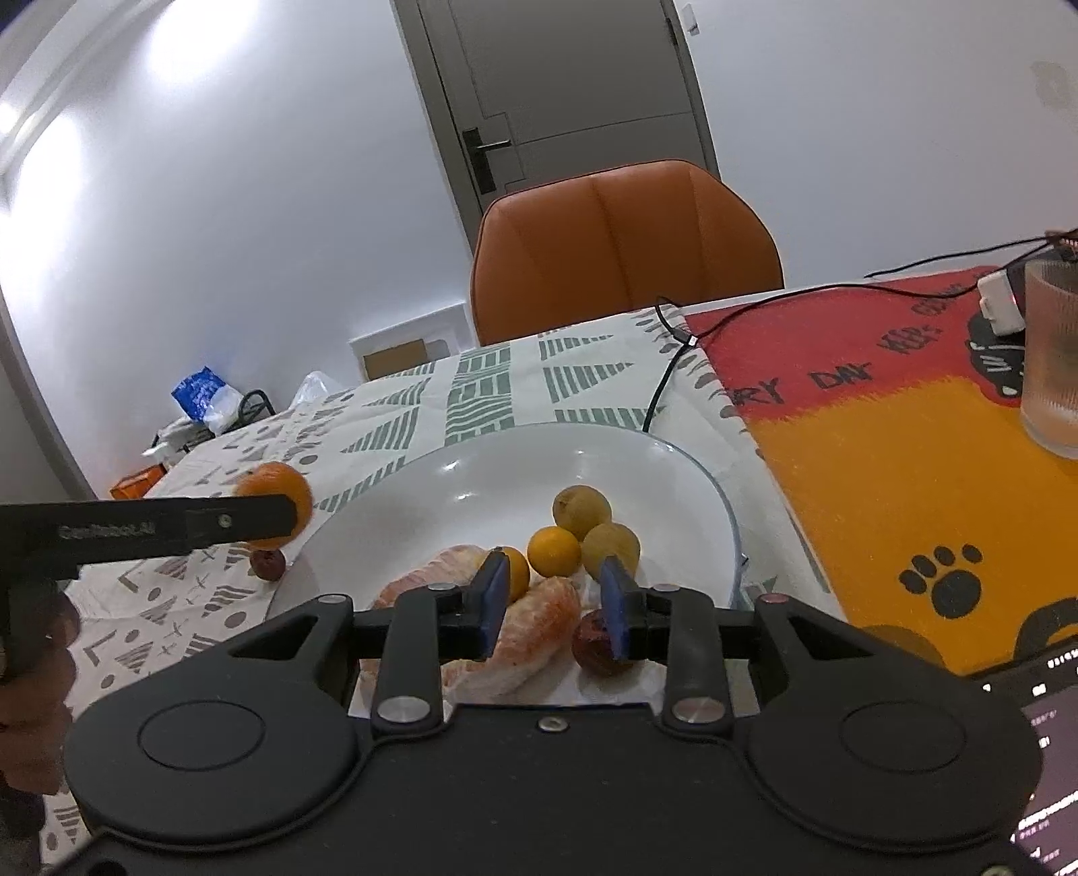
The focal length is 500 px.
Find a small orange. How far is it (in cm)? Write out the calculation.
Position in the image: (552, 548)
Opposite edges: (527, 551), (581, 551)
Apparent span = 581 − 527 = 54 px
Real span ≈ 2.3 cm
Distance = focal length × real span ÷ apparent span = 500 × 2.3 ÷ 54 = 21.3 cm
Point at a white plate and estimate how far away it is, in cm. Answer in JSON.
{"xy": [488, 490], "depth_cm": 27.1}
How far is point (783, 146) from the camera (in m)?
0.99
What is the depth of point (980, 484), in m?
0.19
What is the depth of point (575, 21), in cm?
120.4
